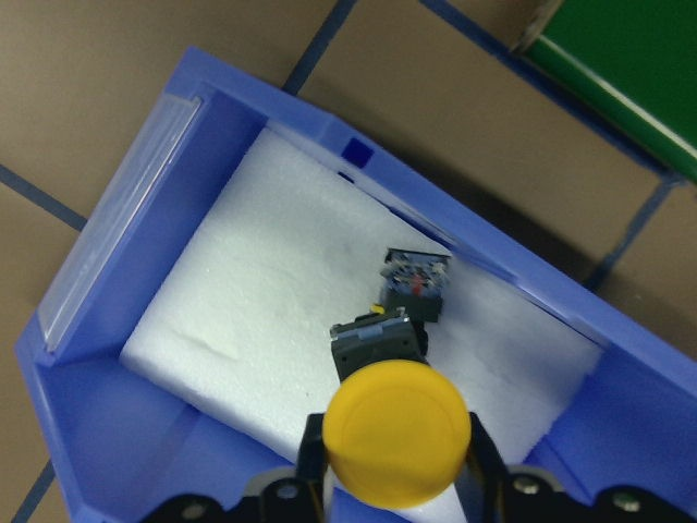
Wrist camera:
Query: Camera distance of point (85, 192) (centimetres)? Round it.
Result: about 31 cm
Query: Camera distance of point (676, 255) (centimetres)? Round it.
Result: about 31 cm
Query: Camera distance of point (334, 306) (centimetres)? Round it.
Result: about 30 cm
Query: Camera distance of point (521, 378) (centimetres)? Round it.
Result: about 31 cm
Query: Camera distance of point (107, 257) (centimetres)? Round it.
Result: about 25 cm
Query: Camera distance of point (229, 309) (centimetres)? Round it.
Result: about 30 cm
